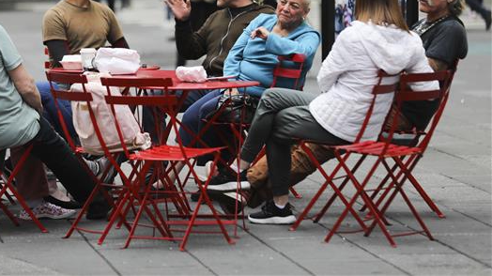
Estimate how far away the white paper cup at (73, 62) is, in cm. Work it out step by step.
Edges: (60, 62), (82, 62)
Real span ≈ 12.1 cm
Span in pixels = 82 - 60 = 22 px
Focal length ≈ 2830 px
Distance = focal length * real span / span in pixels = 2830 * 12.1 / 22 = 1556.5 cm
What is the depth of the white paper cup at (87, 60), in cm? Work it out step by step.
Edges: (88, 47), (88, 70)
Real span ≈ 12.5 cm
Span in pixels = 70 - 47 = 23 px
Distance = focal length * real span / span in pixels = 2830 * 12.5 / 23 = 1538.0 cm
